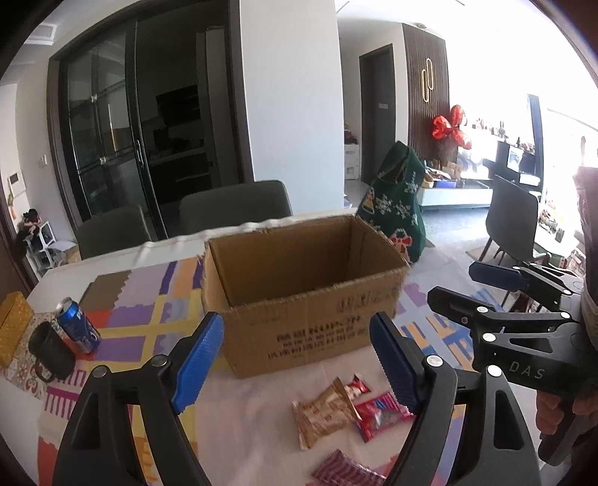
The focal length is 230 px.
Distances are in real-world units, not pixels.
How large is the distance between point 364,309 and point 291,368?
13.5 centimetres

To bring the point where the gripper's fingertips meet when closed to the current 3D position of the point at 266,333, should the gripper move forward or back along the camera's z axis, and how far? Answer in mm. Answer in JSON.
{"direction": "forward", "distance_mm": 100}

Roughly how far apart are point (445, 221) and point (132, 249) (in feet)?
8.880

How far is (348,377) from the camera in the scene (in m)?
0.276

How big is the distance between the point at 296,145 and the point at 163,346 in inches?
50.53

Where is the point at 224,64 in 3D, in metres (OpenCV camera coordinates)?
(-0.446, -1.178, 1.015)

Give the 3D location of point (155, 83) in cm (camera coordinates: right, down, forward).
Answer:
(-202.8, -245.3, 214.6)

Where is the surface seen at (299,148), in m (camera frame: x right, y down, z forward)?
(0.019, -0.645, 1.299)

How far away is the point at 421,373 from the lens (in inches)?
2.58

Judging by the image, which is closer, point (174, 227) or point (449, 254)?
point (449, 254)

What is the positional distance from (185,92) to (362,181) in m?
3.065

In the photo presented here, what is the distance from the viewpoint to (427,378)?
0.065 meters

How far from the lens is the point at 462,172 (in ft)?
7.373

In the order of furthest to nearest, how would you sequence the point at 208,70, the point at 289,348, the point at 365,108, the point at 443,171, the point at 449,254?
the point at 365,108
the point at 443,171
the point at 449,254
the point at 208,70
the point at 289,348

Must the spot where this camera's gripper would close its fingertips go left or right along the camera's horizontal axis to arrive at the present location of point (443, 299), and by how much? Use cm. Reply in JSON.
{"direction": "right", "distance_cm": 9.3}

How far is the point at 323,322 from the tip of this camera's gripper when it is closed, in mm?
125

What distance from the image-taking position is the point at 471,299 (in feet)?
0.342

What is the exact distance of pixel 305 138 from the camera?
1.272m

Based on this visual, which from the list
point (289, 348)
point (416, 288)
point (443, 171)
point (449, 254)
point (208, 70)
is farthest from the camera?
point (443, 171)

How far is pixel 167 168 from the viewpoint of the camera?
2767 mm

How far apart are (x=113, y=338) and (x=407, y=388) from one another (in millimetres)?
495

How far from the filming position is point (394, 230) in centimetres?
43.1

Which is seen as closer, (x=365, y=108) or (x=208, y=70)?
(x=208, y=70)

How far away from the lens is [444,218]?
7.274 ft

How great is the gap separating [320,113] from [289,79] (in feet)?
0.943

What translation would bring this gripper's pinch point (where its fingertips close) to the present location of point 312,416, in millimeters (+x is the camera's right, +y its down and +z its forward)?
(18, 145, 78)

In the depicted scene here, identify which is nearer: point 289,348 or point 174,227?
point 289,348
